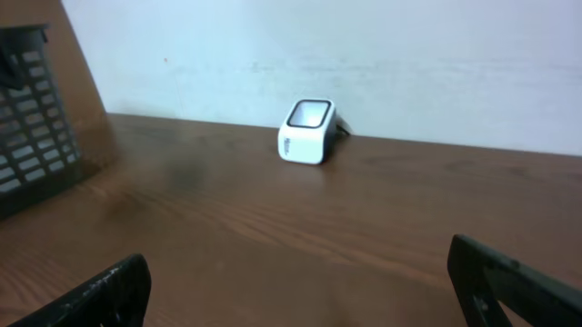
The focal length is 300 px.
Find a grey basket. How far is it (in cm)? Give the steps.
Pixel: (39, 148)
Edges: (40, 25), (40, 179)
Size in pixels = 179 − 25 = 154 px
Real size ≈ 25.3 cm
Depth = focal length × real size / size in pixels = 300 × 25.3 / 154 = 49.3 cm
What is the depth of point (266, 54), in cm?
64.4
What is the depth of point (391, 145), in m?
0.580
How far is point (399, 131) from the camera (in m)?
0.593
